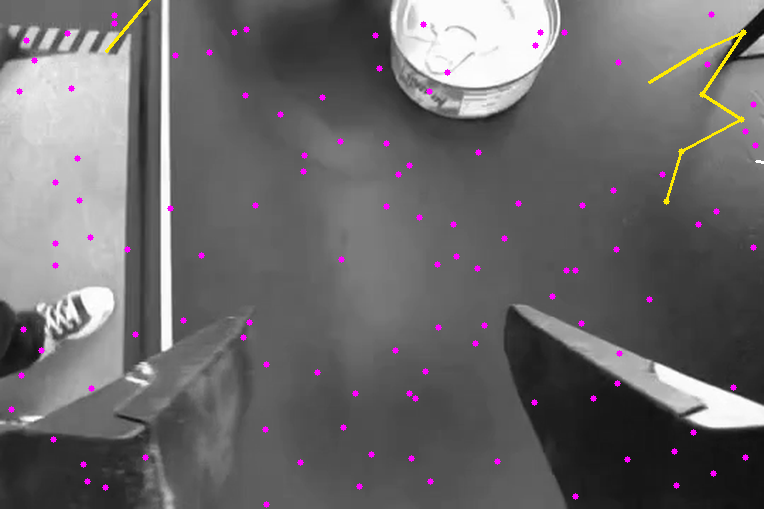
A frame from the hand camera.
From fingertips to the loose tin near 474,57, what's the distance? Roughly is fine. 19 cm
